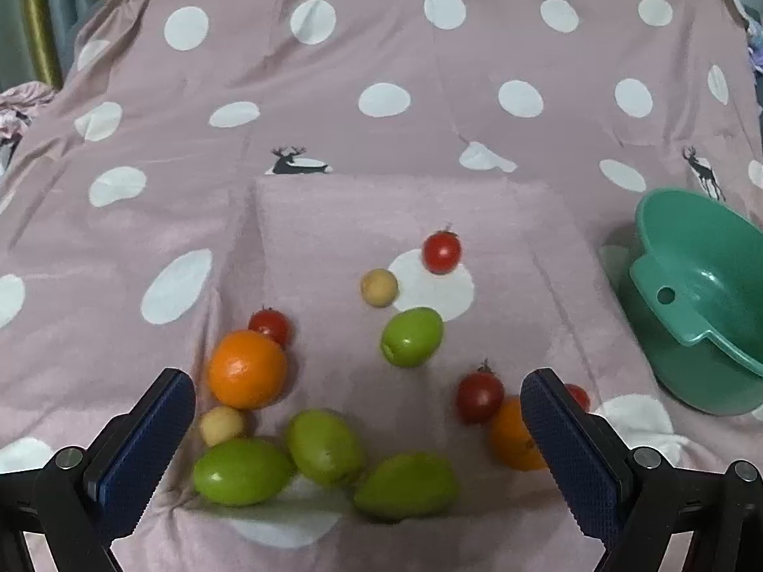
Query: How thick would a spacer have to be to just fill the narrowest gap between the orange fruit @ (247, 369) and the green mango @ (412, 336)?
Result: Roughly 59 millimetres
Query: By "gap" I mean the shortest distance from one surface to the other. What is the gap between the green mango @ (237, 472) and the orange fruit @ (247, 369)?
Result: Roughly 27 millimetres
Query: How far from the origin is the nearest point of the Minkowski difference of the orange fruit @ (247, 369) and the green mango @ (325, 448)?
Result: Roughly 22 millimetres
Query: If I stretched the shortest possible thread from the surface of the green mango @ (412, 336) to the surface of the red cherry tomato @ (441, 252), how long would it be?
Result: Roughly 60 millimetres
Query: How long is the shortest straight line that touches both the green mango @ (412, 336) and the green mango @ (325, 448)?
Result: Roughly 57 millimetres
